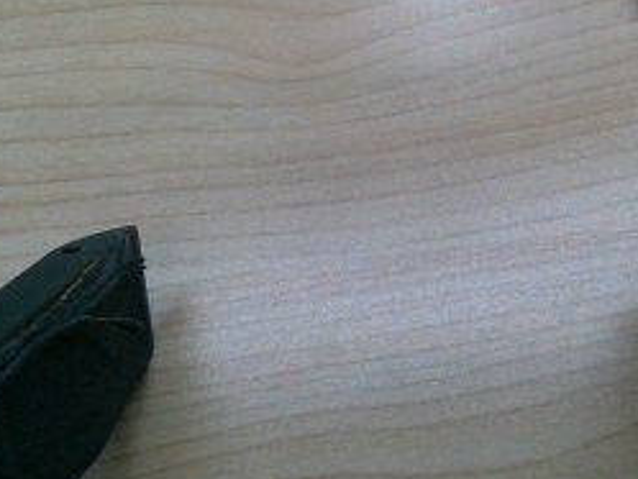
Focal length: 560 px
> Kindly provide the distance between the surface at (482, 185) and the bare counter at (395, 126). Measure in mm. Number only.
22
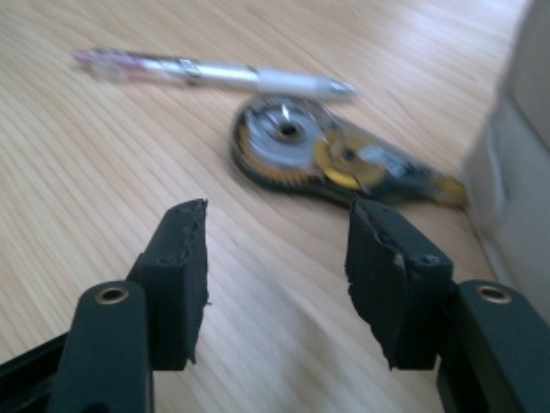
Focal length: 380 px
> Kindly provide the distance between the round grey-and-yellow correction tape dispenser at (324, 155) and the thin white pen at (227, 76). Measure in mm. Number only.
71
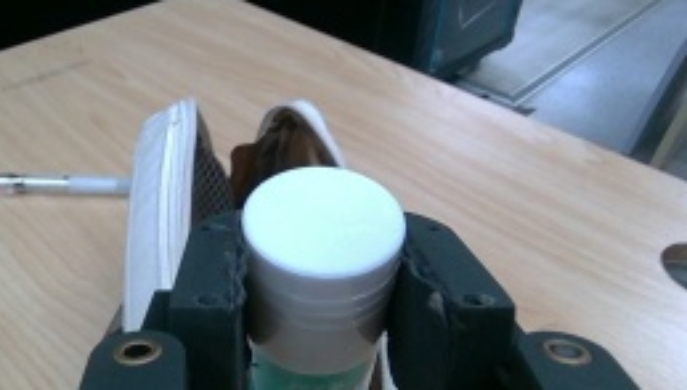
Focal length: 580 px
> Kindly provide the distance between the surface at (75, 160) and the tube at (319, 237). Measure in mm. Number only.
350
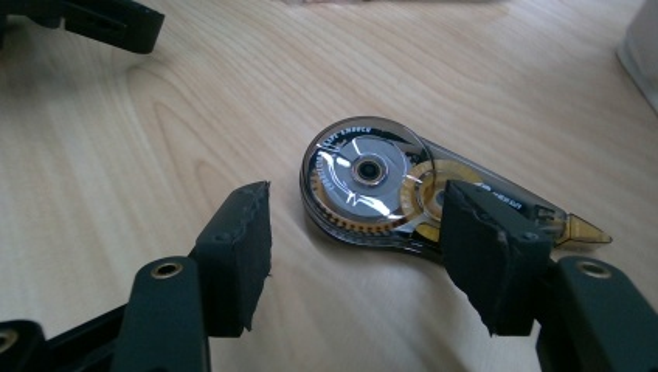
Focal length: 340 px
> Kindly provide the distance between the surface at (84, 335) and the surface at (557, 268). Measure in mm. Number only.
89
